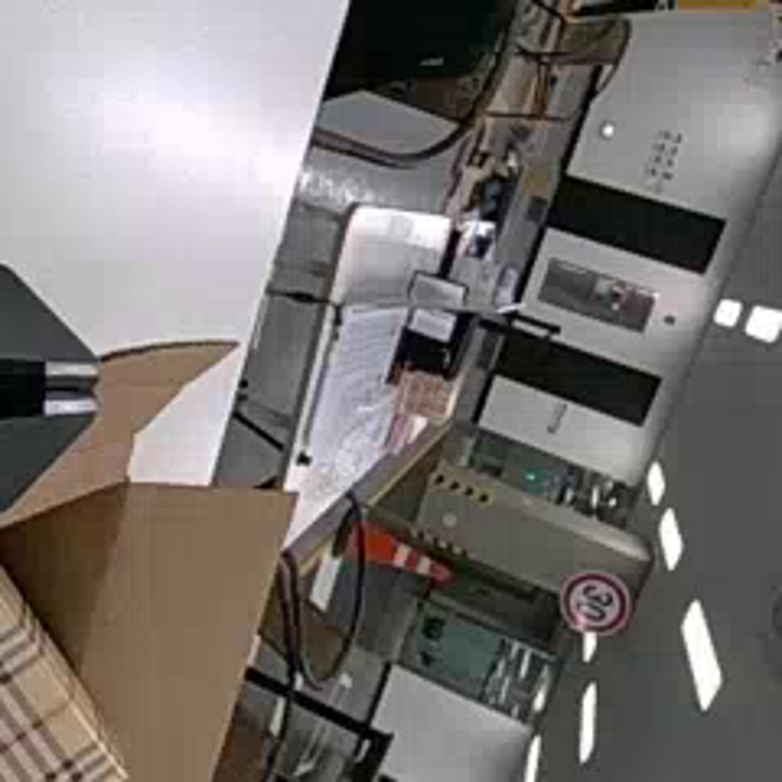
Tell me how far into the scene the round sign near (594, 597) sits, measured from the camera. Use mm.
Approximately 4694 millimetres
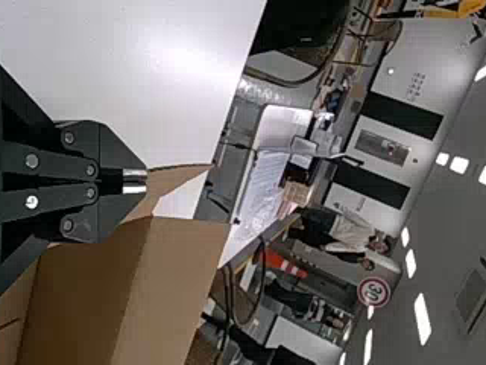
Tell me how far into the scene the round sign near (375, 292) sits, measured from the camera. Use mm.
Approximately 4673 millimetres
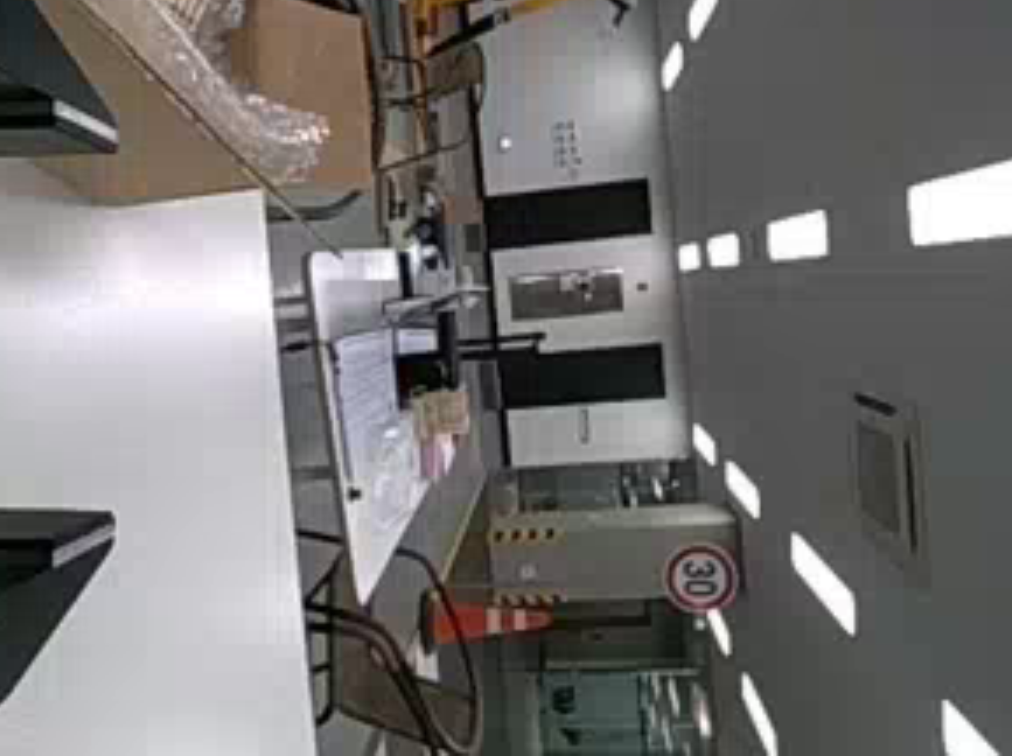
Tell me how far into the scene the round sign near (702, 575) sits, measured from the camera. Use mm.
Approximately 4758 millimetres
